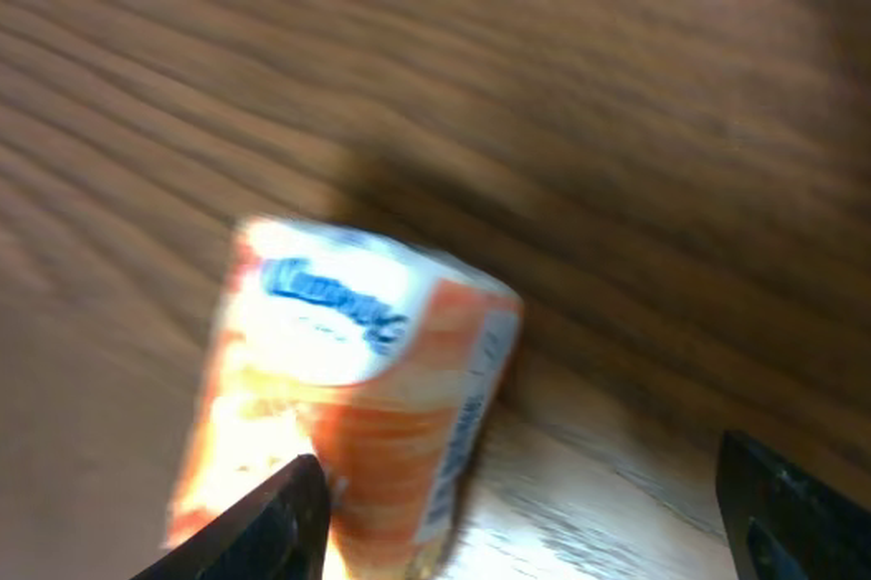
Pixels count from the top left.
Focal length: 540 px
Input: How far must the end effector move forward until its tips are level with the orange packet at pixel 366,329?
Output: 0.3in
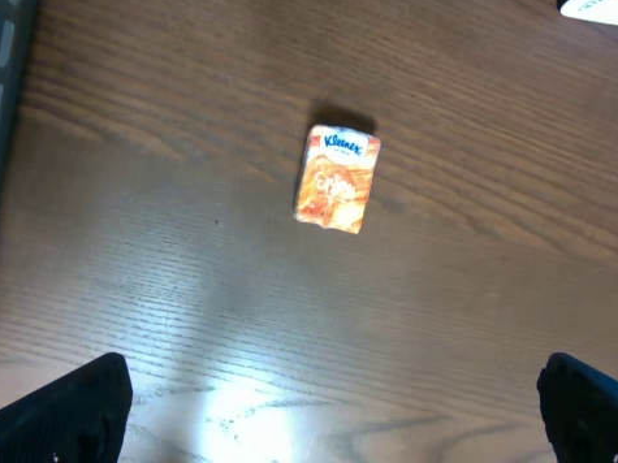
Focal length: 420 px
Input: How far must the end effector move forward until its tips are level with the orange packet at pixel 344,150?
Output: 9.2in
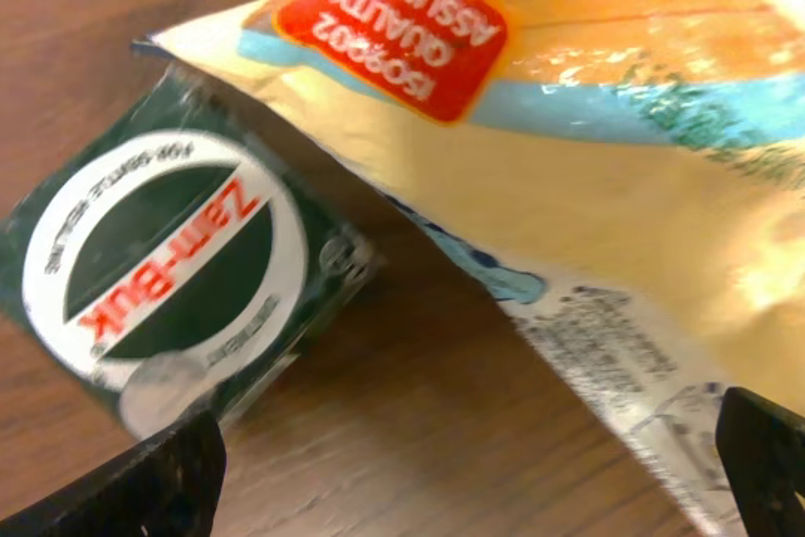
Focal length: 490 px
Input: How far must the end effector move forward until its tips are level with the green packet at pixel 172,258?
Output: 0.9in
